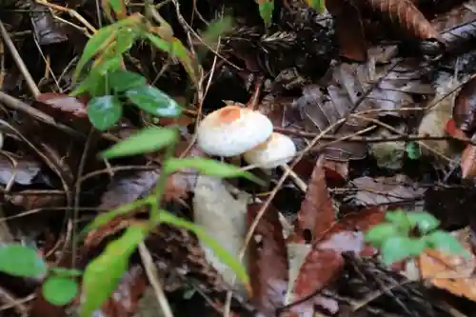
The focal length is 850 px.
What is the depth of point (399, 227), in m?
0.438
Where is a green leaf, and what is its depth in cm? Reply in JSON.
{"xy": [208, 168], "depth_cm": 37.5}
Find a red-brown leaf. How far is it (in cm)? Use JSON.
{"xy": [267, 261], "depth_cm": 45.9}
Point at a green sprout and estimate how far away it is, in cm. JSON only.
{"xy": [410, 236], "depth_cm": 45.4}
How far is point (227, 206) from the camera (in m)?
0.502
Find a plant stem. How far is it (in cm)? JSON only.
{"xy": [161, 185], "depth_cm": 37.8}
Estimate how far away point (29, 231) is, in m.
0.497
